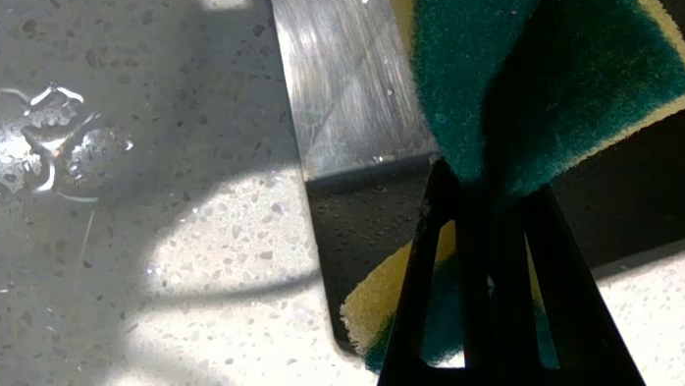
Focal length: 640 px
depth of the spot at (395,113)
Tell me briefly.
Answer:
The camera sees the spot at (395,113) at a depth of 48.3 centimetres.
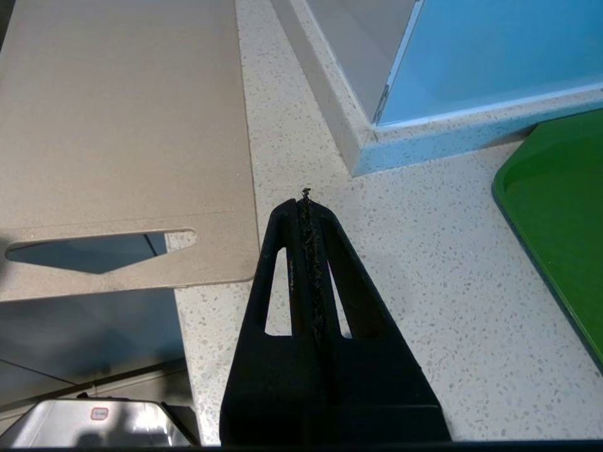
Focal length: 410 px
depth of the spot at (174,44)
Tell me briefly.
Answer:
The camera sees the spot at (174,44) at a depth of 43.2 centimetres.
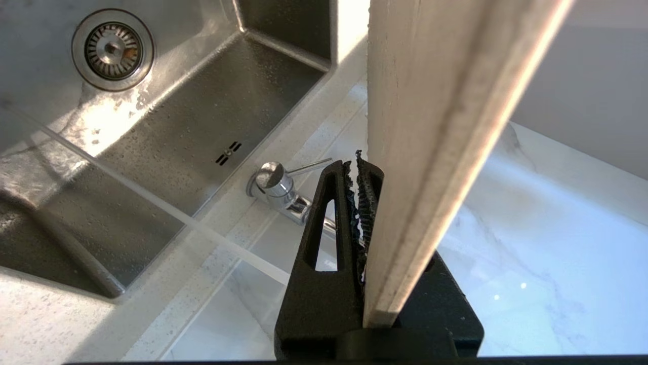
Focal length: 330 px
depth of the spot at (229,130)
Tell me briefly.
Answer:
The camera sees the spot at (229,130) at a depth of 55.6 centimetres.
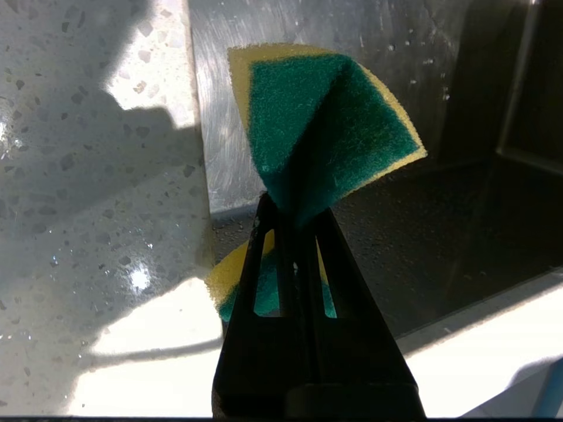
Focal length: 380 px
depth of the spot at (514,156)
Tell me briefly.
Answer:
The camera sees the spot at (514,156) at a depth of 51.8 centimetres.
